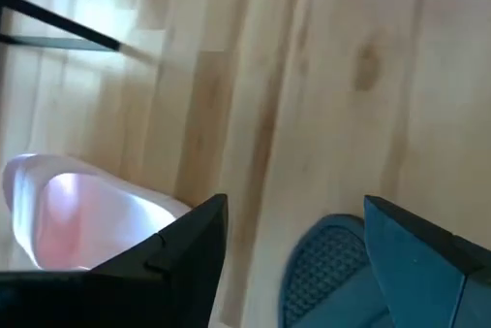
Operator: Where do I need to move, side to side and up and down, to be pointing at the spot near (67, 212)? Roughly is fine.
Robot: Left 237 mm, then down 119 mm
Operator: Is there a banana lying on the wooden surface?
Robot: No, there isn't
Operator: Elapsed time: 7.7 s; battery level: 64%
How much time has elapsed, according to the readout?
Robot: 7.7 s
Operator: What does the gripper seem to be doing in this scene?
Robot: Reaching toward items on a wooden surface
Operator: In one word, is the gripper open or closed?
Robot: Open
